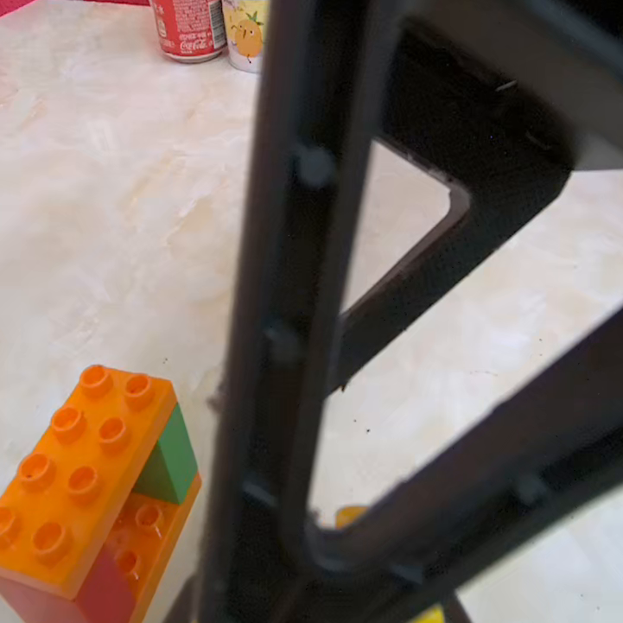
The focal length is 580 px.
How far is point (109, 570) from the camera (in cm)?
17.1
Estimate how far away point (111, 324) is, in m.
0.30
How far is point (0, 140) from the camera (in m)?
0.45
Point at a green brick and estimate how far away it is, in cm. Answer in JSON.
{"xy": [172, 466], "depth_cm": 20.0}
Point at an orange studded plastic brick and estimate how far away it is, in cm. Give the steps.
Position in the image: (40, 537)
Edges: (32, 452), (124, 501)
Apparent size = sqrt((124 - 32)**2 + (501 - 452)**2) = 104 px
Physical size ~ 3.1 cm
Depth = focal length * physical size / apparent size = 580 * 3.1 / 104 = 17.3 cm
